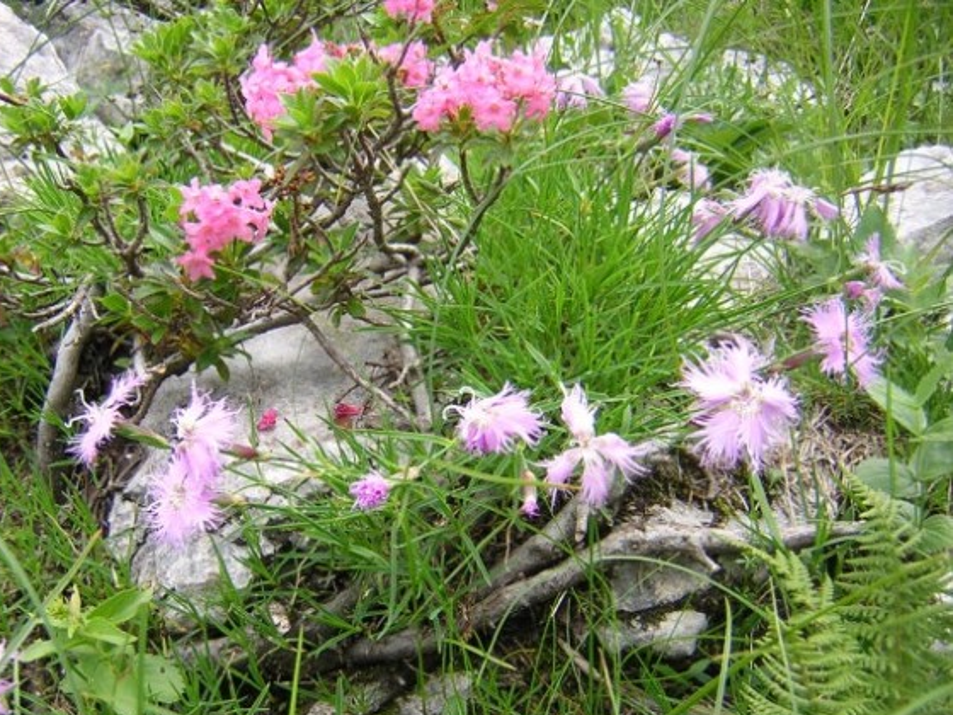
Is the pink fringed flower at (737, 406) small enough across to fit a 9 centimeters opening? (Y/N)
Y

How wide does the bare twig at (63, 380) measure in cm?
About 0.9 centimeters

